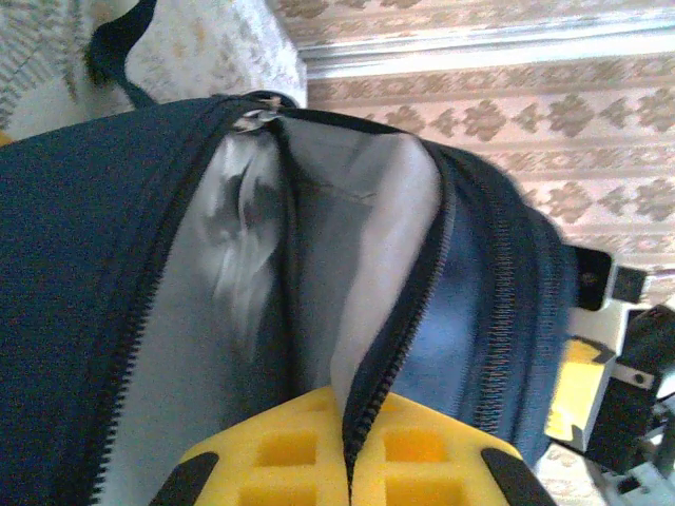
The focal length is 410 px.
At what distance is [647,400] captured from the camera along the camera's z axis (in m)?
0.24

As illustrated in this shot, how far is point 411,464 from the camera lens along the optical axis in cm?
6.0

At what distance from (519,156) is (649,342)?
454 millimetres

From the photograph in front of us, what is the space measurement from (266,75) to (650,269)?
66.4 centimetres

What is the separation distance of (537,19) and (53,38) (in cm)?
65.8

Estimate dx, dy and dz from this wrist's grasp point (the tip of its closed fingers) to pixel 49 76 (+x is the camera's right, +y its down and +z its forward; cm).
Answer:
(-13.4, -11.4, 9.0)

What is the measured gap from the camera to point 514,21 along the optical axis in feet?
2.04

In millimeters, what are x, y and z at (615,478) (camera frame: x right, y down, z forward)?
(207, 169, 306)

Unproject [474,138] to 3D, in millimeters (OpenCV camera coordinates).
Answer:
(224, -194, 691)

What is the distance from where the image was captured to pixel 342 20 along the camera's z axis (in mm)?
606

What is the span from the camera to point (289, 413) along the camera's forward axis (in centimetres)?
7.6

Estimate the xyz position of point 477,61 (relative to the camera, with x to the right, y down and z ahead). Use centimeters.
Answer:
(22.6, -31.9, 67.8)

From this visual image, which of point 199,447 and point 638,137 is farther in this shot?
point 638,137

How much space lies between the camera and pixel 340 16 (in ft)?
1.94

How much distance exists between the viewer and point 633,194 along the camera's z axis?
2.169 feet

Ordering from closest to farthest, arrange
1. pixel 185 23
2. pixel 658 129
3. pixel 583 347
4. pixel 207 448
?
pixel 207 448
pixel 583 347
pixel 185 23
pixel 658 129

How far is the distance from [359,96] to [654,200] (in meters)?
0.52

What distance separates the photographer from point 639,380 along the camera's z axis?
9.74 inches

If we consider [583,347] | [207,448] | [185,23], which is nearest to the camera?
[207,448]

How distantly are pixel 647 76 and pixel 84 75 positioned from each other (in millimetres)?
782

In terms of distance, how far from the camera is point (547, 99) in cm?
67.1

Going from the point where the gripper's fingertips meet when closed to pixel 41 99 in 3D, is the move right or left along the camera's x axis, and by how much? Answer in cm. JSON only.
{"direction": "left", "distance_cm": 13.4}

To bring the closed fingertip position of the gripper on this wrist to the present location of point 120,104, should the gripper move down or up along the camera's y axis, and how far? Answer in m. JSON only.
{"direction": "up", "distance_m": 0.119}

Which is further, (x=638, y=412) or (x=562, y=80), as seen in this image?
(x=562, y=80)

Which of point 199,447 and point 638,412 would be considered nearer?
point 199,447

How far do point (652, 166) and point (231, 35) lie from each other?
26.22 inches

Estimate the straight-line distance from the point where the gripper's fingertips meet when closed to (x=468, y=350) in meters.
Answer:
0.03
